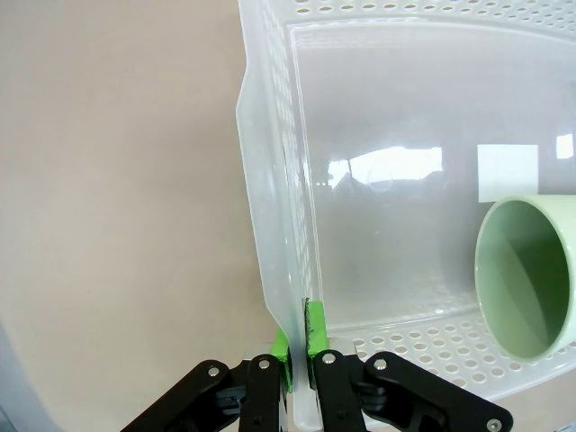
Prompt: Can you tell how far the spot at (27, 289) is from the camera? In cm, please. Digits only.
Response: 25.3

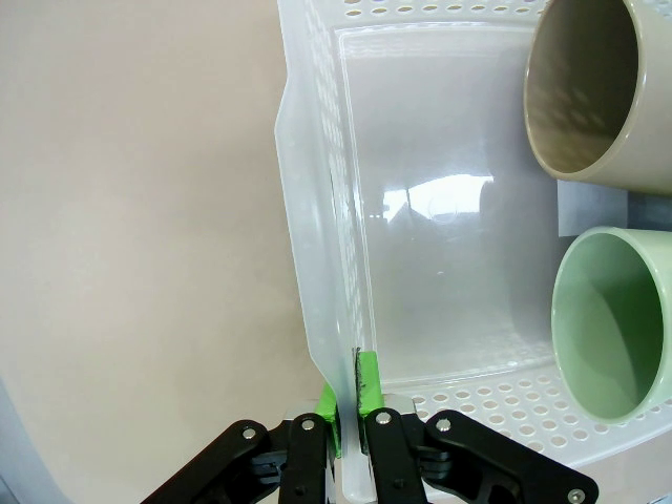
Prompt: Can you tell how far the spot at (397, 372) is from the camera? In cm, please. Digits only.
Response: 21.3

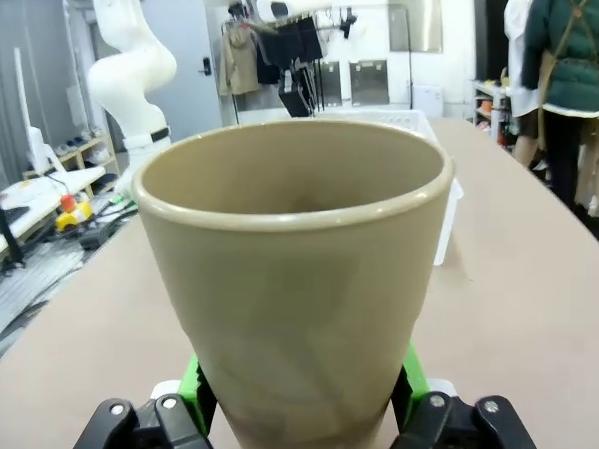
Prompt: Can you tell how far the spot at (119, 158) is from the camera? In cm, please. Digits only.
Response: 446.6

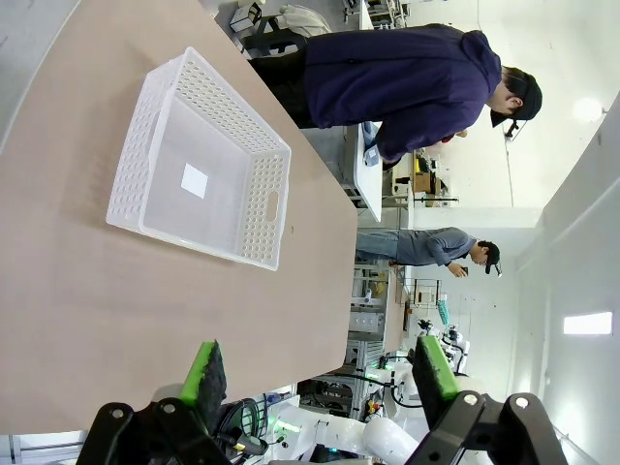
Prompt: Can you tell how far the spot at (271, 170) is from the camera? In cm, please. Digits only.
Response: 57.3

